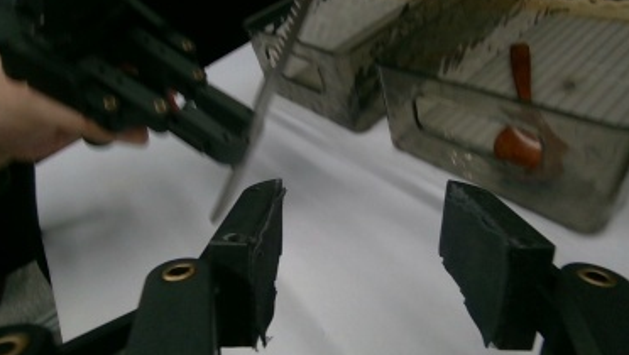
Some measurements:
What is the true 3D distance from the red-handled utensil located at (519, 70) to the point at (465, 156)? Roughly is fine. Roughly 13 cm.
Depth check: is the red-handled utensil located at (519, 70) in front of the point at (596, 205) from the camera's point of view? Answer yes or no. No.
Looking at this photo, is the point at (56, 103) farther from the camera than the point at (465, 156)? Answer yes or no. No.
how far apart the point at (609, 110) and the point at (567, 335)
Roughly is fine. Roughly 26 cm.
